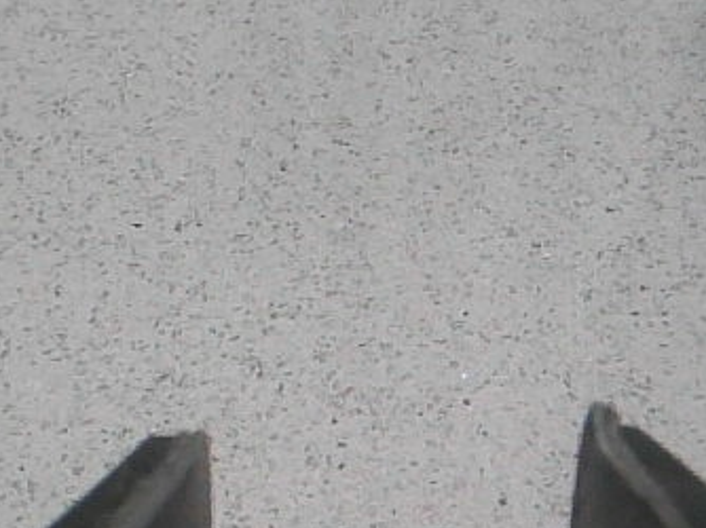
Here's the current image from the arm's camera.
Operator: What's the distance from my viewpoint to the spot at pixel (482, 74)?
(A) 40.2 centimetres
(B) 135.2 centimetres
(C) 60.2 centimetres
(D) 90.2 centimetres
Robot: (A) 40.2 centimetres
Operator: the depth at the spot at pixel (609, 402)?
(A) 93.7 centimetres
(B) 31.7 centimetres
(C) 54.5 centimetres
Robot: (B) 31.7 centimetres
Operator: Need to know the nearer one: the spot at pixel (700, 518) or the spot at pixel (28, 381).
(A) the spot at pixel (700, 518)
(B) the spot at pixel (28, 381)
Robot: (A) the spot at pixel (700, 518)
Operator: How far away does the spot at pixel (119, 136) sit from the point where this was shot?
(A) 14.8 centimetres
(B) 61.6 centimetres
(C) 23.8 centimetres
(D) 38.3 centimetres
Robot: (D) 38.3 centimetres
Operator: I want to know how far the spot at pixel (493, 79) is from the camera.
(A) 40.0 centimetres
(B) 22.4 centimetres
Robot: (A) 40.0 centimetres
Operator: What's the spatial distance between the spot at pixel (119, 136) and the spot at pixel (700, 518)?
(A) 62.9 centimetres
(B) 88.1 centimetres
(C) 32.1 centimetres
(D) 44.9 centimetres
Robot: (C) 32.1 centimetres
